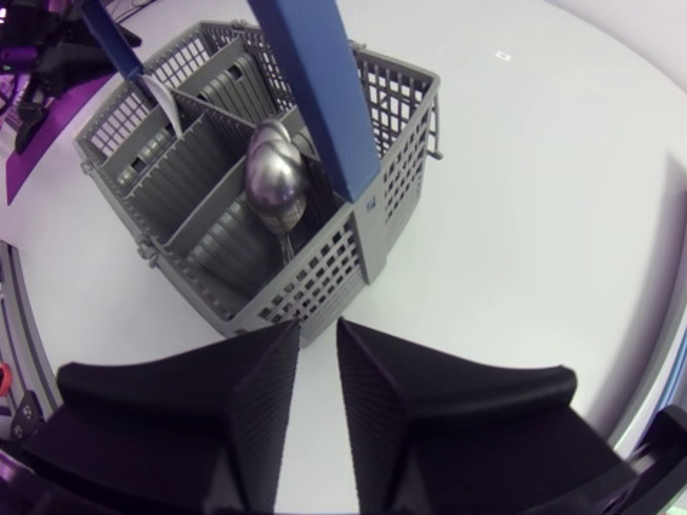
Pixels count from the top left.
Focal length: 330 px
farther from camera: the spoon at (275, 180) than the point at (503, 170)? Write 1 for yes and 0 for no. 0
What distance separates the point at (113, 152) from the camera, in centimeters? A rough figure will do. ~17 centimeters.
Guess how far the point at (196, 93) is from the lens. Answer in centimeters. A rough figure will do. ~20 centimeters.
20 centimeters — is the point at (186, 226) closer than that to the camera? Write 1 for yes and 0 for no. 1
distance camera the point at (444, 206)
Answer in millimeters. ~242 millimeters.
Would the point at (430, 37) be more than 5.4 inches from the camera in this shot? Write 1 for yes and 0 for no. 1
